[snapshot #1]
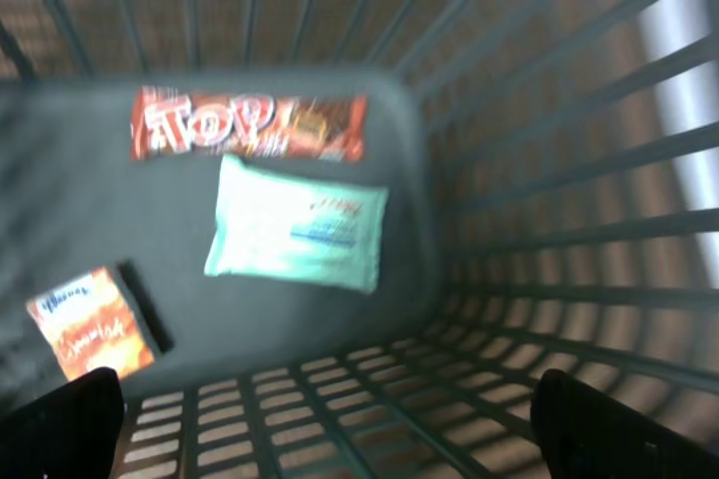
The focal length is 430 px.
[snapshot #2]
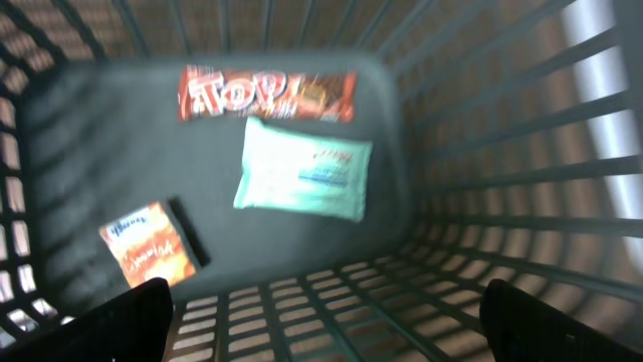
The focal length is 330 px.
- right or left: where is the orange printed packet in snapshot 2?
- Left.
